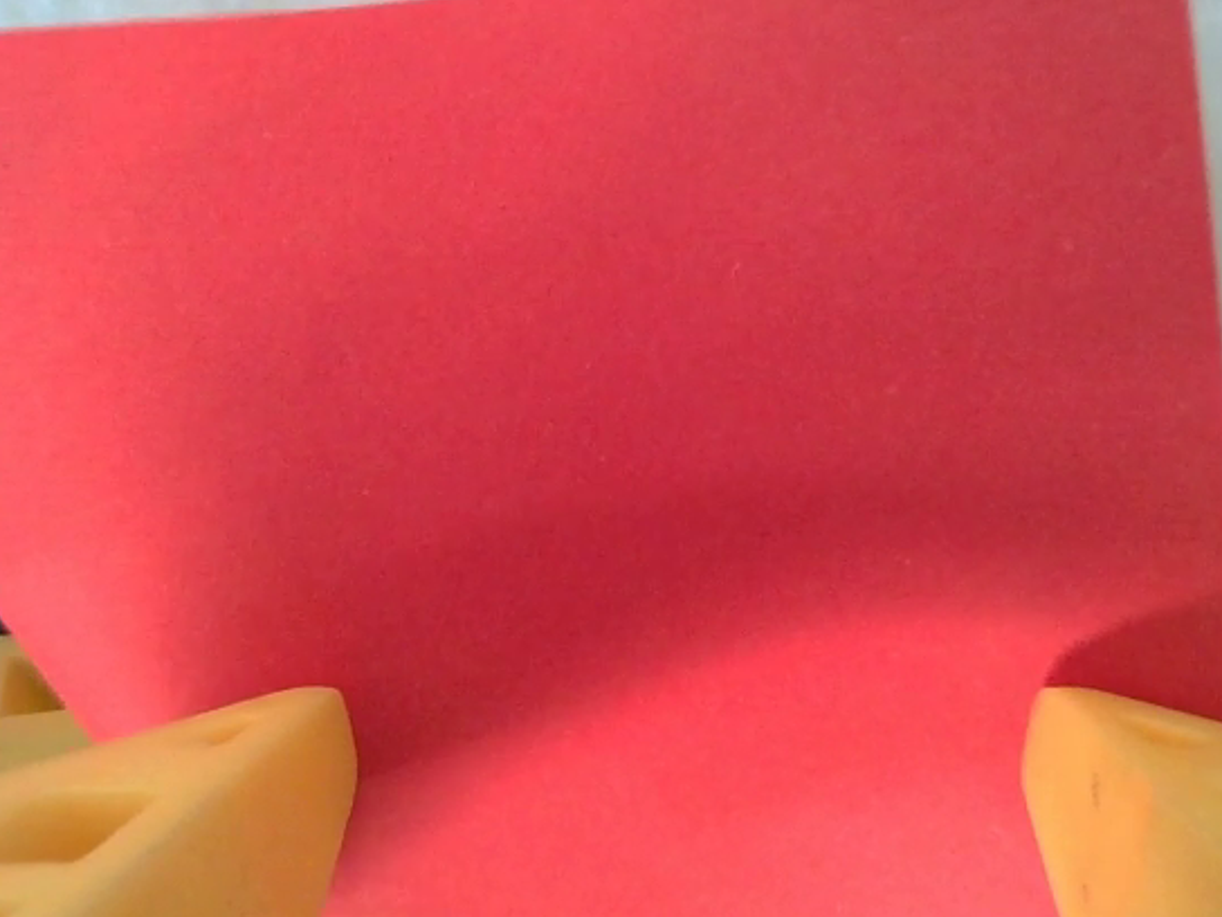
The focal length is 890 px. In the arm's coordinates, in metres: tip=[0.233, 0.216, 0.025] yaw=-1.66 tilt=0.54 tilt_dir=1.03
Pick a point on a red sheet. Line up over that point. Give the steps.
Red sheet: at (663, 369)
Where the gripper would land: (717, 701)
Error right in the picture ~ -0.005 m
Error up in the picture ~ 0.038 m
Picture right, in the arm's axes = (cos(yaw), sin(yaw)) = (cos(-1.66), sin(-1.66)) = (-0.089, -0.996)
Picture up, in the arm's axes = (-sin(yaw), cos(yaw)) = (0.996, -0.089)
Move = error right * picture right + error up * picture up = -0.005 * (-0.089, -0.996) + 0.038 * (0.996, -0.089) = (0.038, 0.002) m
Goal = tip + move = (0.233, 0.216) + (0.038, 0.002) = (0.271, 0.218) m
Distance to move = sqrt(0.038**2 + 0.002**2) = 0.038 m
Lined up already (within 0.02 m)? 0.038 >= 0.02, so no
